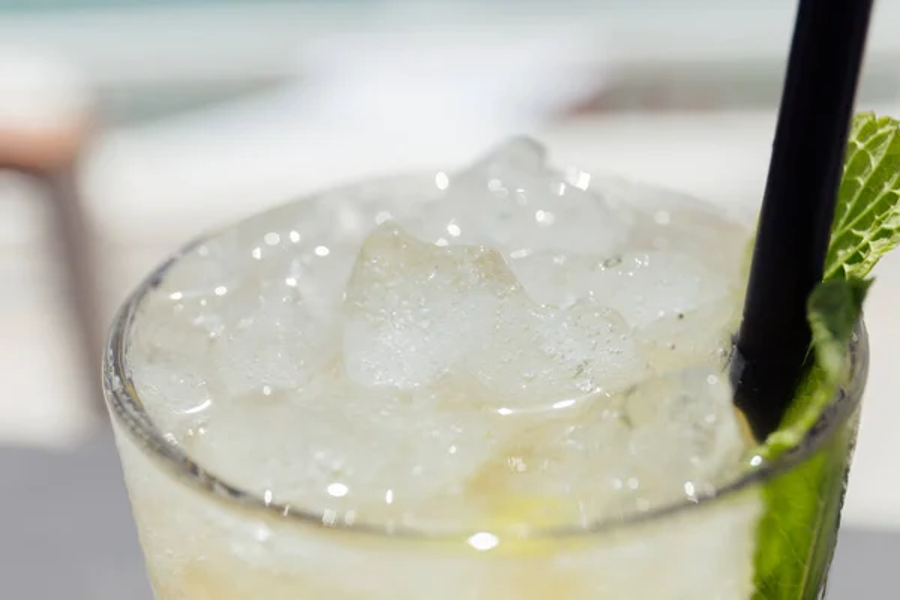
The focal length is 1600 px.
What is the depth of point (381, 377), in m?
0.191
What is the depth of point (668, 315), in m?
0.201
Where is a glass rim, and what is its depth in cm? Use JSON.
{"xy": [306, 516], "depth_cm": 16.2}
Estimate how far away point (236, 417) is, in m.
0.186
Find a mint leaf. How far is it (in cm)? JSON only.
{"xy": [828, 362], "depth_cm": 16.9}
